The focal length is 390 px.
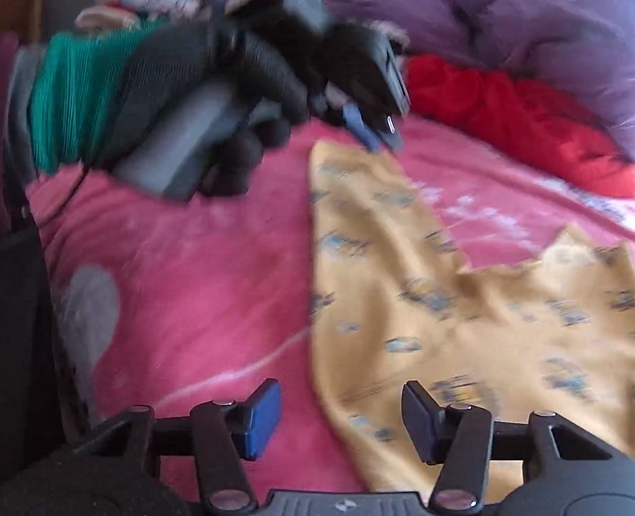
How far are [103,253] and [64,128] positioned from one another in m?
0.094

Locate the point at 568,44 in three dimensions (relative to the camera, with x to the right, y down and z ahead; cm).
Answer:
(38.4, -35.4, 44.5)

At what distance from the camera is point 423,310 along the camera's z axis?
0.208 metres

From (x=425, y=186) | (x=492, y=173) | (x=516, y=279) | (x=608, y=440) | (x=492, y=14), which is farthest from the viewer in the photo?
(x=492, y=14)

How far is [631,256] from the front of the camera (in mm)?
264

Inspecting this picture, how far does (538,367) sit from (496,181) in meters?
0.280

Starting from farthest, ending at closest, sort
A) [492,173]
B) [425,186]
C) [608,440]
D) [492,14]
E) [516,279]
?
[492,14] → [492,173] → [425,186] → [516,279] → [608,440]

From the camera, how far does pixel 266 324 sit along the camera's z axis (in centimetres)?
18.8

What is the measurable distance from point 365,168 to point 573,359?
0.253 meters

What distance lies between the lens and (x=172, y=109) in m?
0.153

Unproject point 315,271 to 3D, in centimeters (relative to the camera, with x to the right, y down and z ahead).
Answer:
(-0.1, 0.8, 22.3)

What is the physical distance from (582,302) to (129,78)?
0.319 metres

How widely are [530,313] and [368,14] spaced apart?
0.612 m

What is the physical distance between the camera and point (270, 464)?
0.129 metres

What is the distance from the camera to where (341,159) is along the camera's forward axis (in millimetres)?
378

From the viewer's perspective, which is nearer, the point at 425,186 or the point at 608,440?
the point at 608,440

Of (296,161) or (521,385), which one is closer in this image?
(521,385)

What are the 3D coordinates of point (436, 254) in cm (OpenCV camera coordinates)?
(8.0, -0.3, 25.2)

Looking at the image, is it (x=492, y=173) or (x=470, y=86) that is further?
(x=470, y=86)

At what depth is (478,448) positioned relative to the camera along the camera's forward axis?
6.7cm

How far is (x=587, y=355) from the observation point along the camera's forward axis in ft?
0.640

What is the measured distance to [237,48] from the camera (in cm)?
14.9

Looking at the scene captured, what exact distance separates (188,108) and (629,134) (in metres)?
0.676
